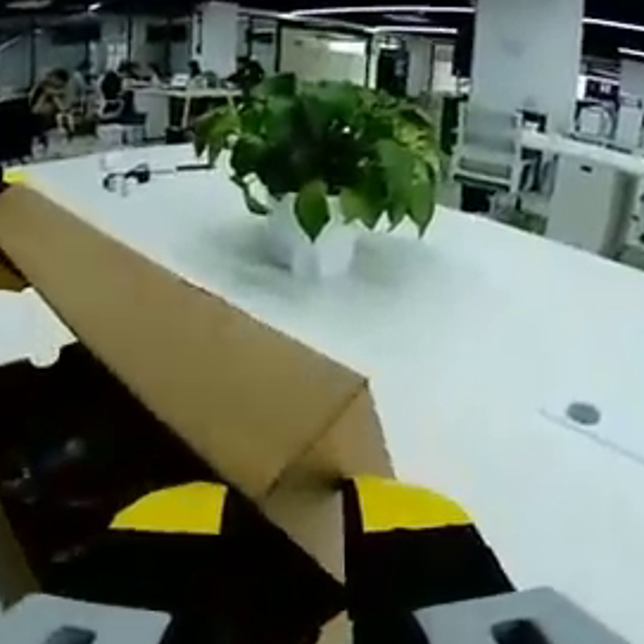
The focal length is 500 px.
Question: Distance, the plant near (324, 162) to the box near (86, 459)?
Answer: roughly 0.469 m

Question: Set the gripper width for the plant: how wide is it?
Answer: roughly 0.201 m

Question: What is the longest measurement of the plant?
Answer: roughly 0.369 m

